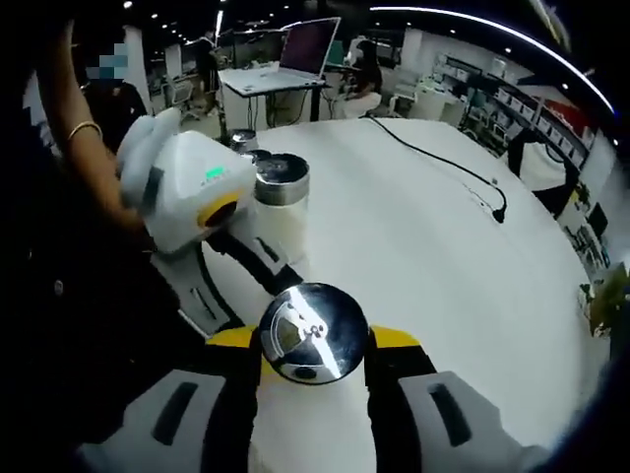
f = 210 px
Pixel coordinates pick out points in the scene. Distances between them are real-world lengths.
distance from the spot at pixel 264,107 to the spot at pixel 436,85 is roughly 323.6 centimetres
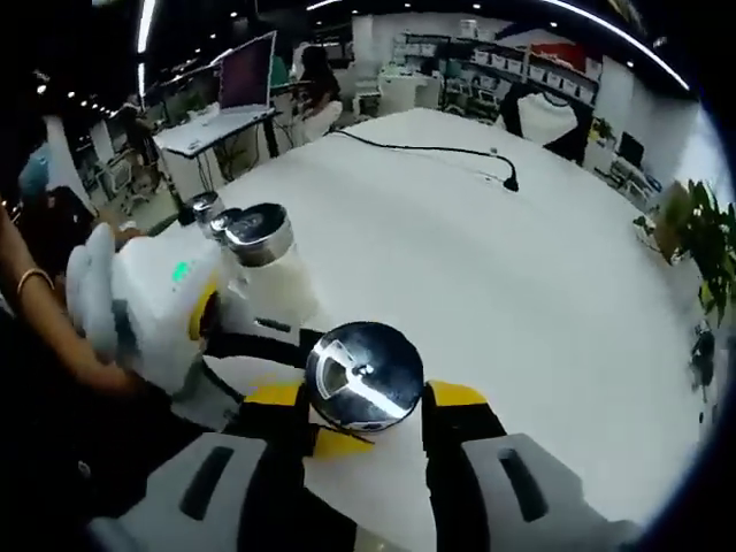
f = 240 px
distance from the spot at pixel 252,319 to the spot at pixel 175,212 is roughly 255.4 centimetres
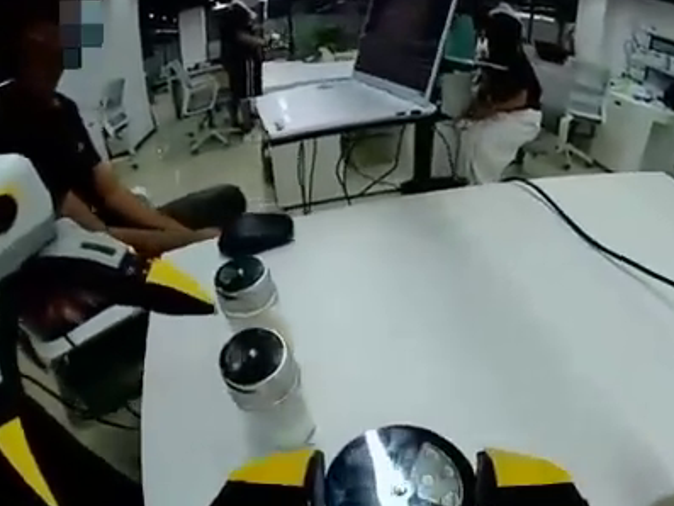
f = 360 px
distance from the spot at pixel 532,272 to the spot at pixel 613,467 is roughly 24.4 centimetres
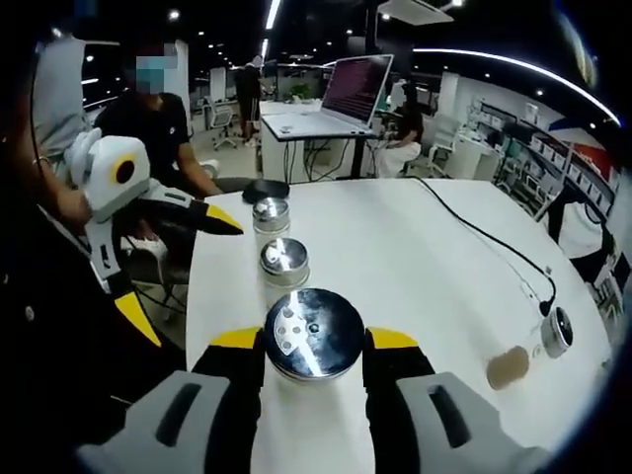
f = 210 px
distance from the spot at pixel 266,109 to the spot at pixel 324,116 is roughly 170.5 centimetres
